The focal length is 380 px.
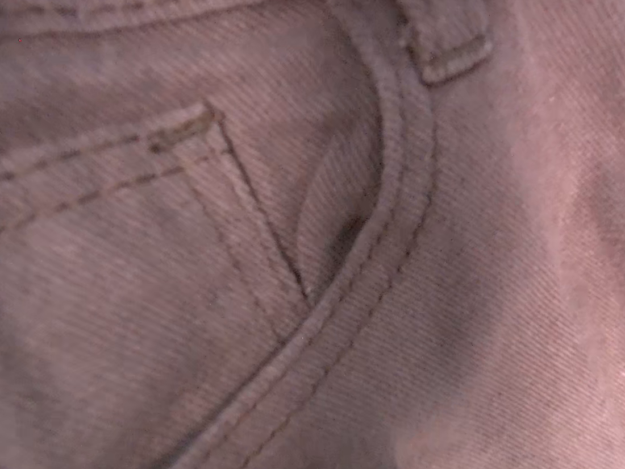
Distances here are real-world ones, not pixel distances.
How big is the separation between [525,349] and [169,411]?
0.078 metres

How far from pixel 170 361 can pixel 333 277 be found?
1.30 inches

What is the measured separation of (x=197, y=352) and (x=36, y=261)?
0.027 m

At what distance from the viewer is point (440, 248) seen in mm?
80

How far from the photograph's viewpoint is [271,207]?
7.7 cm

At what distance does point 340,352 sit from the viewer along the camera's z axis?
78 millimetres

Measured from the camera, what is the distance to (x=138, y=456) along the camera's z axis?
72 millimetres

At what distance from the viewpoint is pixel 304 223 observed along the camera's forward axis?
0.077 meters

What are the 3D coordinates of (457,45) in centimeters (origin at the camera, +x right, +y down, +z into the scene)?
(2.9, -3.5, 7.7)

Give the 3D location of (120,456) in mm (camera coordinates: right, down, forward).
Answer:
(-34, 37, 71)

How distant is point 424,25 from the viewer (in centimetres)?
7.7

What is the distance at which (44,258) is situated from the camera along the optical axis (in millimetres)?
70

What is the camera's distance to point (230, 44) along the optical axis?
0.075m

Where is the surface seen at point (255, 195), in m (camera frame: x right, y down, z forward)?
(-0.010, -0.006, 0.076)

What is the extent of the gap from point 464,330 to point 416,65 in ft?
0.175

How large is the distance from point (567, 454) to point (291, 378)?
0.078m

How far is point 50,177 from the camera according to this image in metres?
0.070

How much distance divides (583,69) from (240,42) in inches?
2.97
